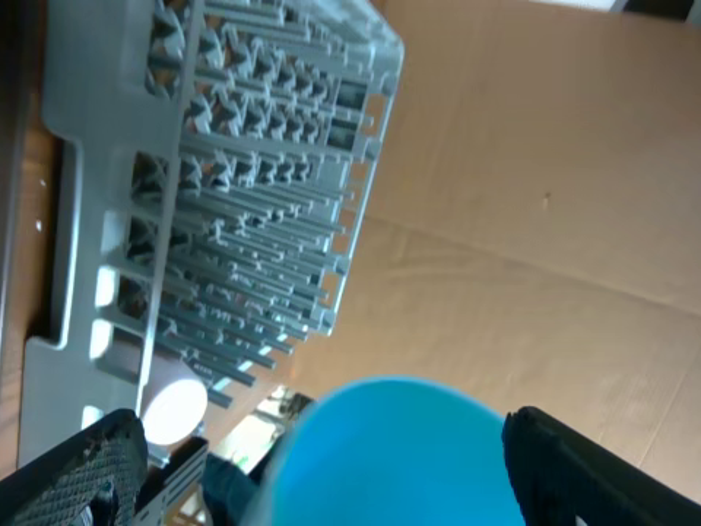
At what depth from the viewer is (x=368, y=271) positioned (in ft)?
3.073

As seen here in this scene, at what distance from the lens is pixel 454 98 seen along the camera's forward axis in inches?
32.96

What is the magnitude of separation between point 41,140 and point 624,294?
0.854 meters

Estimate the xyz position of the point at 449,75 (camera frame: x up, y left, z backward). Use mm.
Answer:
(325, -169, -833)

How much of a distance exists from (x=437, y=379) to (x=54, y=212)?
2.527ft

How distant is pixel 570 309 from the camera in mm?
850

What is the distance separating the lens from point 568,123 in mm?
798

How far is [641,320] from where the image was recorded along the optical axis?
82.1 cm

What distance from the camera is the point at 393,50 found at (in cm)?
66.6

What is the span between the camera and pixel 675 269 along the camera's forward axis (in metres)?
0.795

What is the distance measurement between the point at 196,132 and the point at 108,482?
39.3cm

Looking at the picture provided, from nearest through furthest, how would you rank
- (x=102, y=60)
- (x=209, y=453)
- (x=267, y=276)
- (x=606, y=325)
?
(x=102, y=60) < (x=267, y=276) < (x=209, y=453) < (x=606, y=325)

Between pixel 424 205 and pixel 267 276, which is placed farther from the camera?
pixel 424 205

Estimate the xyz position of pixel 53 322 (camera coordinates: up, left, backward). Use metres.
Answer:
(-0.043, 0.217, -0.331)

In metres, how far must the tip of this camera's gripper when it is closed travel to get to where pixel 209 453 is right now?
0.713

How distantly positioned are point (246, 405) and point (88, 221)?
599mm

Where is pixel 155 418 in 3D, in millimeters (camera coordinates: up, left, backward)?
(-117, 146, -346)

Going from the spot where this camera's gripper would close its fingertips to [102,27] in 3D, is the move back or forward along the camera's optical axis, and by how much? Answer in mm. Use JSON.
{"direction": "forward", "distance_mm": 171}

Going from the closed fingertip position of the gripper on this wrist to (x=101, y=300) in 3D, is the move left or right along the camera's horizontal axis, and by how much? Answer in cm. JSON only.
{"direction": "left", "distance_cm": 16.3}

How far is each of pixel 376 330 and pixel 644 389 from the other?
475mm

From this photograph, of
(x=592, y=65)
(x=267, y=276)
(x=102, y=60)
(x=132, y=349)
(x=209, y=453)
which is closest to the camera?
(x=102, y=60)

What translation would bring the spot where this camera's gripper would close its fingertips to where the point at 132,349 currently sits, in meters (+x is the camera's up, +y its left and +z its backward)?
(-0.027, 0.147, -0.229)

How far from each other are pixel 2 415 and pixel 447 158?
0.742 m

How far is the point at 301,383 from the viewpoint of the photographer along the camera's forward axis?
1014mm

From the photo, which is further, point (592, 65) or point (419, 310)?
point (419, 310)

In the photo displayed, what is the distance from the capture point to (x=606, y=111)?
2.563 ft

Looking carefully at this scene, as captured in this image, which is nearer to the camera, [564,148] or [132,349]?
[132,349]
